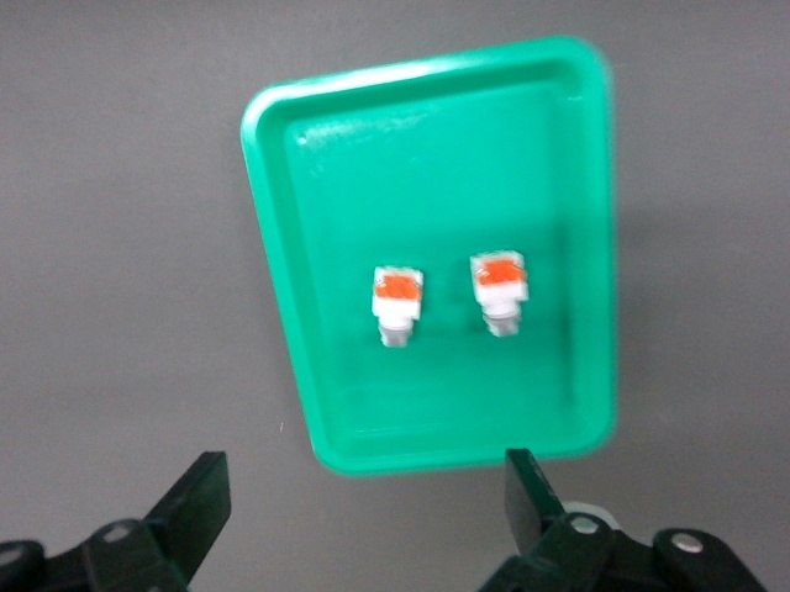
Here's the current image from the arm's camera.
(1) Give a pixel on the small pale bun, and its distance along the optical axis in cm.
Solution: I don't see a small pale bun.
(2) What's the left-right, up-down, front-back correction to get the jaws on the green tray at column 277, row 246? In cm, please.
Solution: Looks like 8.5 cm left, 8.7 cm up and 21.8 cm forward.
